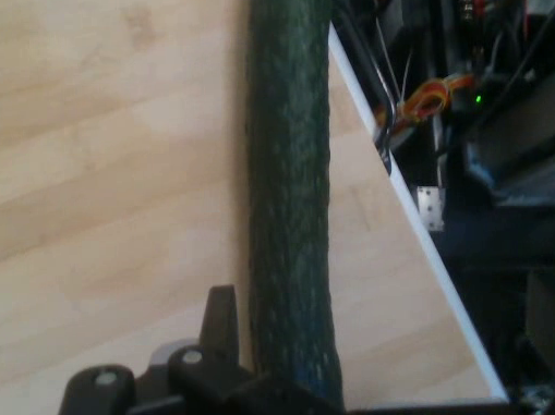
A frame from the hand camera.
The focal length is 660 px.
**Could you tell me how far apart pixel <398, 306> and the cucumber at <289, 177> really are?**
0.084 meters.

**How far is the cucumber at <289, 177> from where the picture was taken?**
0.273 meters.

**What depth does the camera see pixel <286, 364> at?**
0.260 meters.

**How far does pixel <285, 182> lie from the point of view of this shot?**
0.273 meters.

**Estimate how far from the lens pixel <269, 72> is.**
0.286 meters.

**How far back from the lens is pixel <122, 82>?**
0.308 meters.

**Give the 3D distance separating pixel <122, 82> and pixel <127, 48>.**
0.017 meters.

